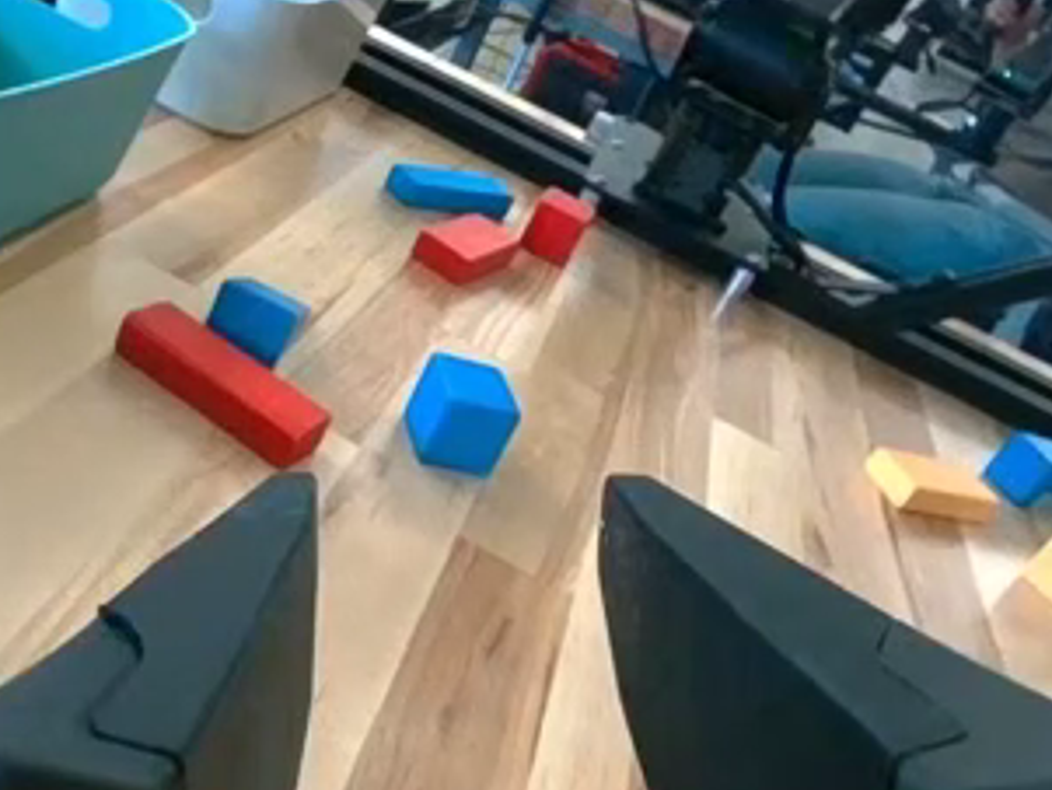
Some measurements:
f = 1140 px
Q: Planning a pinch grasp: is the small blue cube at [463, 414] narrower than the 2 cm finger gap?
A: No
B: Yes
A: A: No
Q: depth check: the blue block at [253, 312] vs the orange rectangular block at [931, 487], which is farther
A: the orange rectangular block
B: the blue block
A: A: the orange rectangular block
